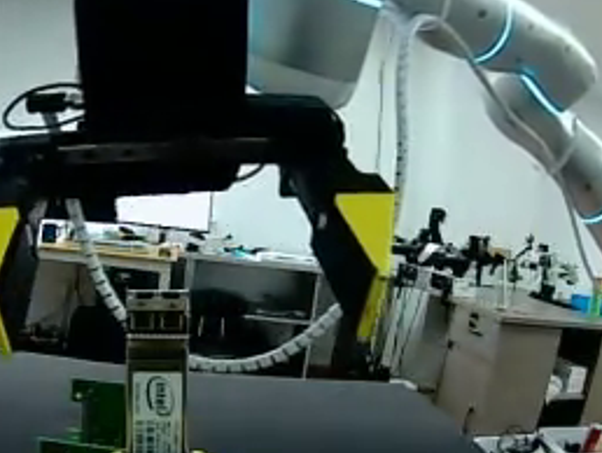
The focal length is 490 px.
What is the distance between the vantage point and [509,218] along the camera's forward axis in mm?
3418

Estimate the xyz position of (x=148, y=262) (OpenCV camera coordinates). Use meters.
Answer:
(-0.736, 0.173, 2.288)

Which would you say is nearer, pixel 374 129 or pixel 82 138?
pixel 82 138

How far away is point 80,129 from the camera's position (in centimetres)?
18.3

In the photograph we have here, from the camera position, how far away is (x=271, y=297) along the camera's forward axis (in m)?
2.906

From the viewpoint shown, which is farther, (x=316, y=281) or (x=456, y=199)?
(x=456, y=199)

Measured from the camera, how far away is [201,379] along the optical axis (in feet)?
2.213

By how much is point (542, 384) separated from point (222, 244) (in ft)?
6.230

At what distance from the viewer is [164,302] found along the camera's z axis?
0.110 m

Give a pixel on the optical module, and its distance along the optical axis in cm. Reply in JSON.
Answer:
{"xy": [157, 405], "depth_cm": 10.7}

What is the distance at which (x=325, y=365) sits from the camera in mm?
3043

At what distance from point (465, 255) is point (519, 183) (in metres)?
1.557

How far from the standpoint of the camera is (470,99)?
132.50 inches

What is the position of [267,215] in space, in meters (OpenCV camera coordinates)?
(-0.209, -0.065, 3.059)

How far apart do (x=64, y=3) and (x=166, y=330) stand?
3.434 meters

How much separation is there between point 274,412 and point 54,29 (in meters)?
3.100

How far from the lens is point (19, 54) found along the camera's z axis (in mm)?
2740
